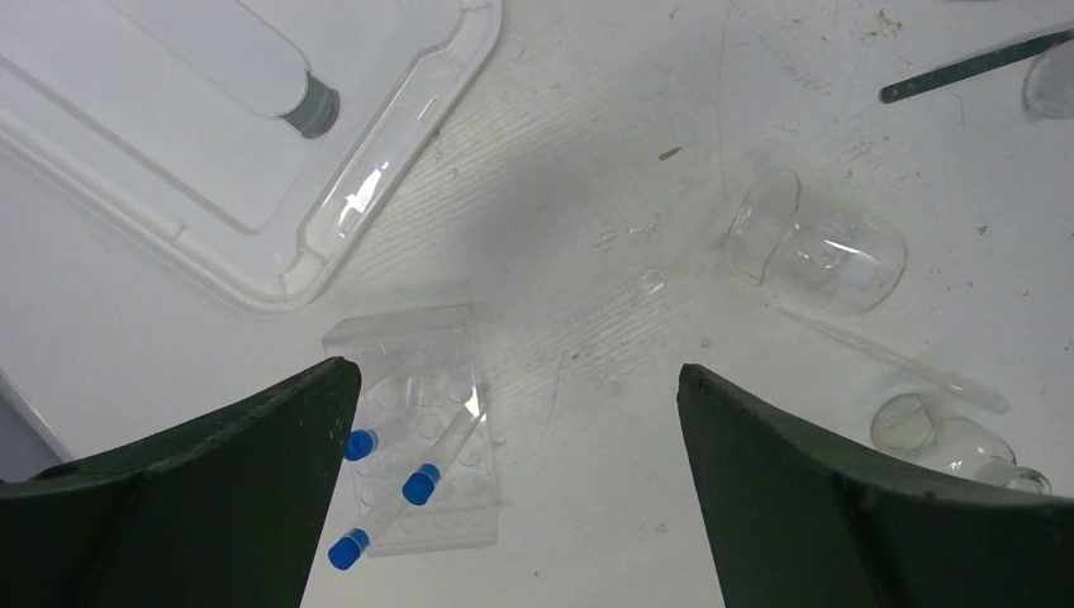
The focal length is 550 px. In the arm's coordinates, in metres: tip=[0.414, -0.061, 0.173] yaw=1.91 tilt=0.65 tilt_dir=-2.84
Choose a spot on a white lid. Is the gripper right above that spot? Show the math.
White lid: pixel (136, 104)
Where the gripper would land: (520, 273)
Gap right in the picture ~ -0.197 m
Gap up in the picture ~ 0.088 m
Picture right, in the arm's axes = (cos(yaw), sin(yaw)) = (cos(1.91), sin(1.91)) = (-0.333, 0.943)
Picture up, in the arm's axes = (-sin(yaw), cos(yaw)) = (-0.943, -0.333)
Move = gap right * picture right + gap up * picture up = -0.197 * (-0.333, 0.943) + 0.088 * (-0.943, -0.333) = (-0.017, -0.215) m
Target = tip + move = (0.414, -0.061) + (-0.017, -0.215) = (0.397, -0.276) m
Length of the move = sqrt((-0.017)**2 + (-0.215)**2) = 0.216 m
Lined up (within 0.02 m)? 0.216 >= 0.02, so no
